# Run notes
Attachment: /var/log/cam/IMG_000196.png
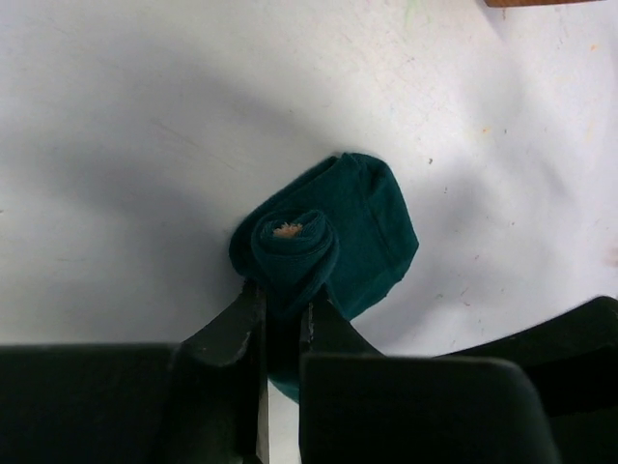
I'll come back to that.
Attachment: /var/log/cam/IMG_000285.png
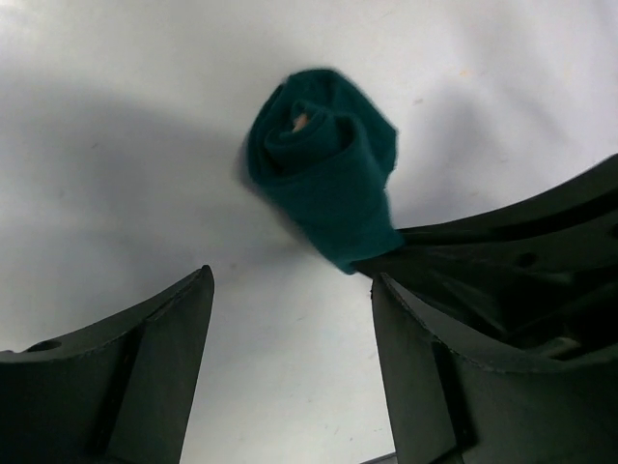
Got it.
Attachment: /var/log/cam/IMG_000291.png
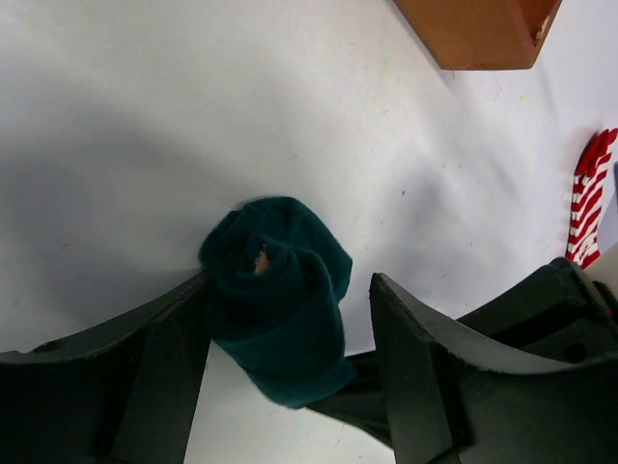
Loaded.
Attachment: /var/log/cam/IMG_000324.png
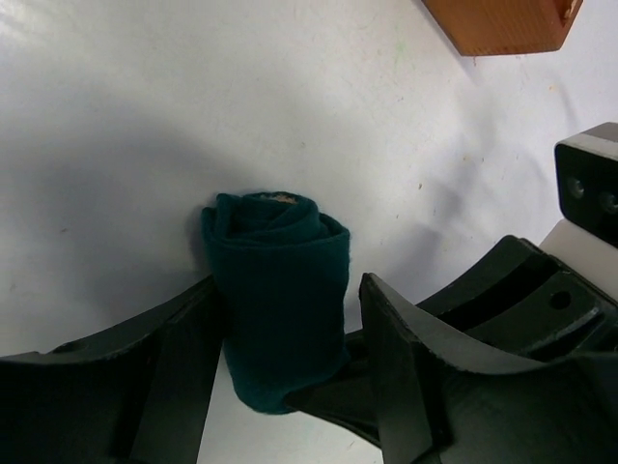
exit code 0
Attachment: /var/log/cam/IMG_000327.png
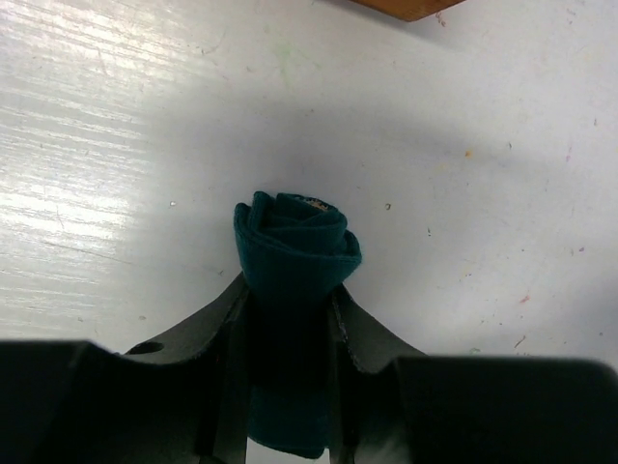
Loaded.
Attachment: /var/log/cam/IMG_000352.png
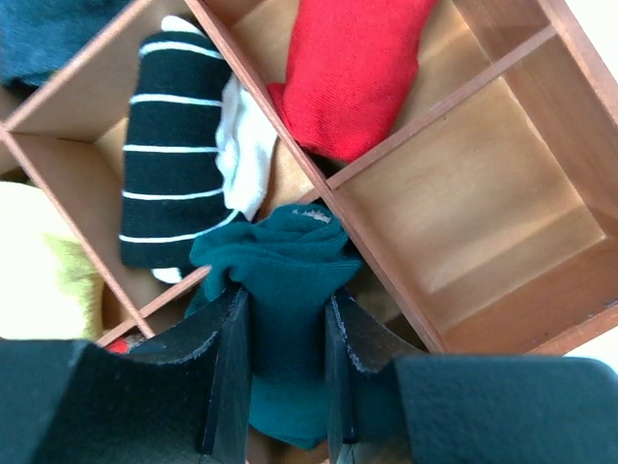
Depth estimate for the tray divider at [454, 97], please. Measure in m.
0.115 m
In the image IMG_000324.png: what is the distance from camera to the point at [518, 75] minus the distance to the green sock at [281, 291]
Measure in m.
0.114 m
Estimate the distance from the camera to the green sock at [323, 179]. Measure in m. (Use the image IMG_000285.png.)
0.155 m
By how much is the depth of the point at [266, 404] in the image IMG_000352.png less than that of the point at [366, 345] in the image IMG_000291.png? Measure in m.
0.118 m
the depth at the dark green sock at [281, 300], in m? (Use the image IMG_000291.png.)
0.134 m
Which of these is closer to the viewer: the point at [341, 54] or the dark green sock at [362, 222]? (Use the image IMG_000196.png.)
the point at [341, 54]
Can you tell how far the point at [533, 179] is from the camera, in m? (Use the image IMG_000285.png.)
0.340 m
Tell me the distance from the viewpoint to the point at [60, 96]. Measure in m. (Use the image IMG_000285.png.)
0.126 m
